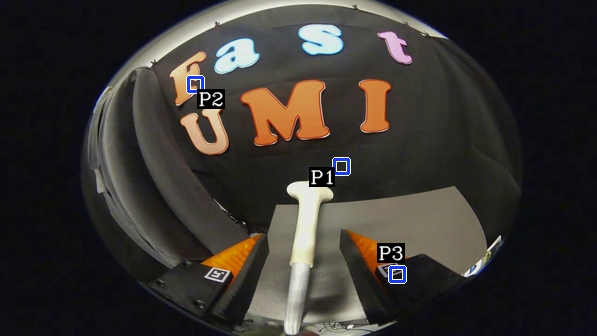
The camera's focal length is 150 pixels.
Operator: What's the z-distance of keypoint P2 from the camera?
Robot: 48.8 centimeters
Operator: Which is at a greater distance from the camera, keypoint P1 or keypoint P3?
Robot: Keypoint P1
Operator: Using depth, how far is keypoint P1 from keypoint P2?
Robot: 96.9 centimeters
